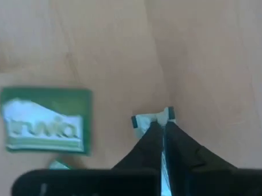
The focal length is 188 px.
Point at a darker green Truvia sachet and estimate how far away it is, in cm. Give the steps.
Position in the image: (46, 127)
Endpoints: (3, 118), (90, 121)
Size in the image = √((90 − 3)² + (121 − 118)²) = 87 px
True size ≈ 5.3 cm
Distance from the camera = focal length × true size ÷ size in the image = 188 × 5.3 ÷ 87 = 11.5 cm
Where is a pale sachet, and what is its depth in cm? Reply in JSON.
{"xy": [155, 118], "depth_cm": 11.1}
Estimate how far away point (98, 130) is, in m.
0.114
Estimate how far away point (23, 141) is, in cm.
11.3
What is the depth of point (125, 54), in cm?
10.7
